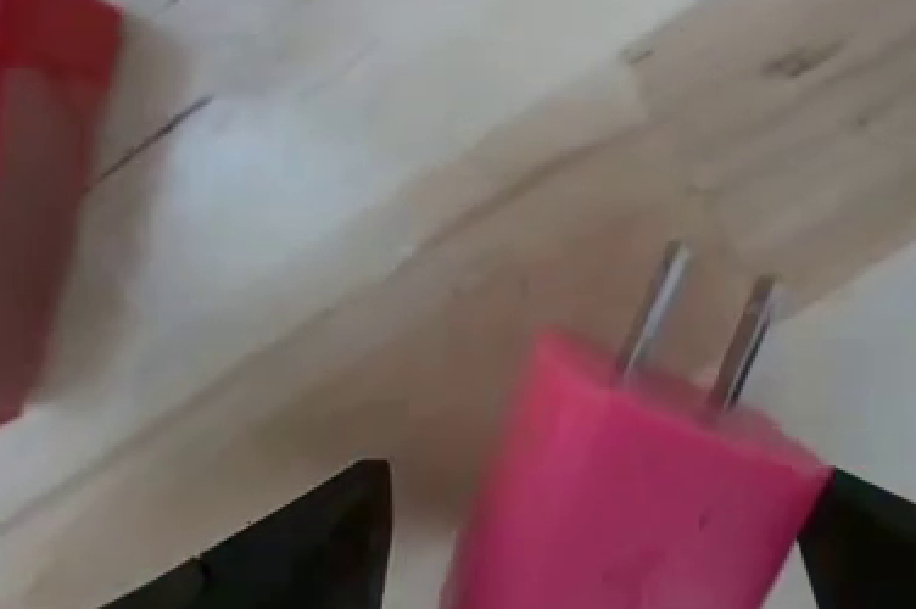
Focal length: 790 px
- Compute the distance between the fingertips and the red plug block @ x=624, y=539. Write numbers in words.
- Twenty-five millimetres
